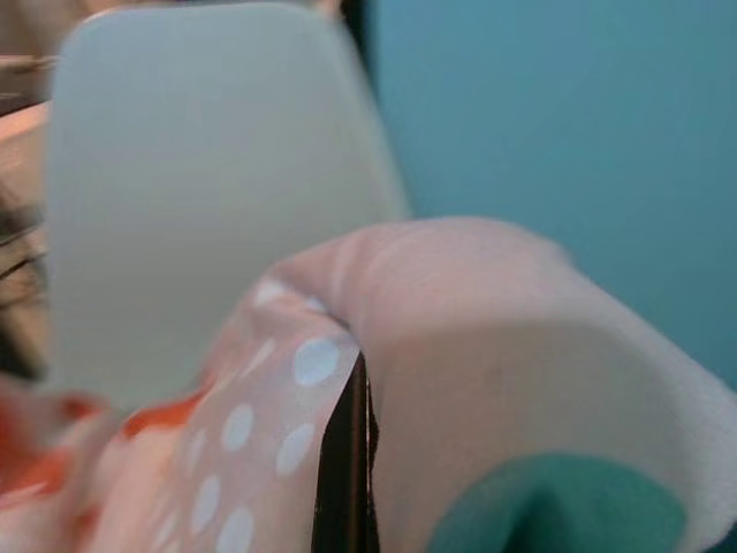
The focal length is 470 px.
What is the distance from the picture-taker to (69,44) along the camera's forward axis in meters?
0.33

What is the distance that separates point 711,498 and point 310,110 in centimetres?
31.4

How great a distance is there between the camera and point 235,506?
0.10m

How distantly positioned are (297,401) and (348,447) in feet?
0.11

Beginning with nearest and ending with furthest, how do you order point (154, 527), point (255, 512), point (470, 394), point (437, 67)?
point (470, 394) → point (255, 512) → point (154, 527) → point (437, 67)

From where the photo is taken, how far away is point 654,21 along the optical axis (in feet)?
0.87

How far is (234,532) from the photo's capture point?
93mm

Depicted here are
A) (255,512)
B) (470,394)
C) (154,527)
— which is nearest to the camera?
(470,394)

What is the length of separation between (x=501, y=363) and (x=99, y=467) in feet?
0.48

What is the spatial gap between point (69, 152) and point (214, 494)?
0.34 metres

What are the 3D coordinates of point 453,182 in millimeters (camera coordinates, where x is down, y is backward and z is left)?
(-68, -354, -64)

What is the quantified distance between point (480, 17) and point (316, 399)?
27.6cm

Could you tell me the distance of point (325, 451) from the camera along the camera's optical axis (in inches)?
2.86

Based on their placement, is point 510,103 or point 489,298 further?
point 510,103

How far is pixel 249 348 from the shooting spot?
0.14 meters

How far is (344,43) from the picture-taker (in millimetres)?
314

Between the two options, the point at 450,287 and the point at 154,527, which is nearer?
the point at 450,287

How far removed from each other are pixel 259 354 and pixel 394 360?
64 mm

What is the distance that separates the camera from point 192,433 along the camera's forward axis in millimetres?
129

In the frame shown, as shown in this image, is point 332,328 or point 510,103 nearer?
point 332,328

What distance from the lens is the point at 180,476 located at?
0.12 metres

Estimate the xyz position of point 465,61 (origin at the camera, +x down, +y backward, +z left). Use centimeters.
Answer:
(-13.8, -30.5, -6.4)

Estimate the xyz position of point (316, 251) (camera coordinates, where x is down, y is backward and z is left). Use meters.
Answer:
(-0.006, -0.137, 0.015)
